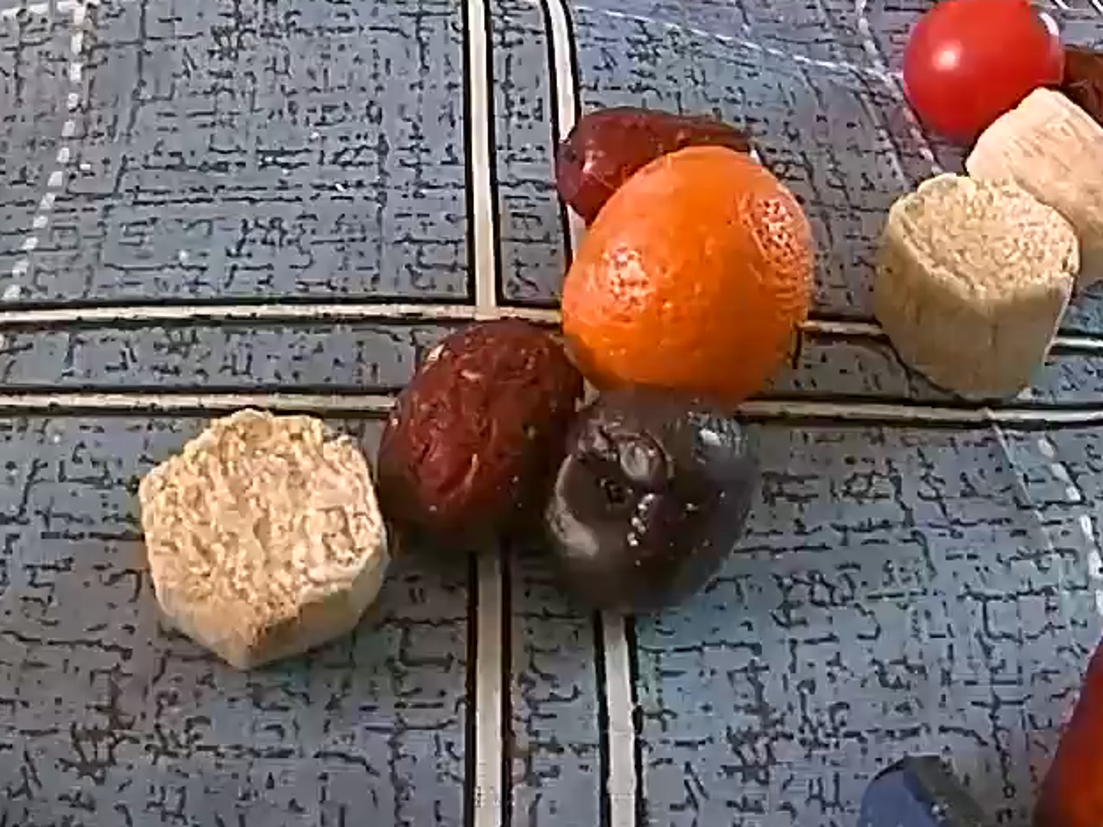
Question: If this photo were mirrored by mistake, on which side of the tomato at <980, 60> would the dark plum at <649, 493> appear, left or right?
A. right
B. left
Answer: A

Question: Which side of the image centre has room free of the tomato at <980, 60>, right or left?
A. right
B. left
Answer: B

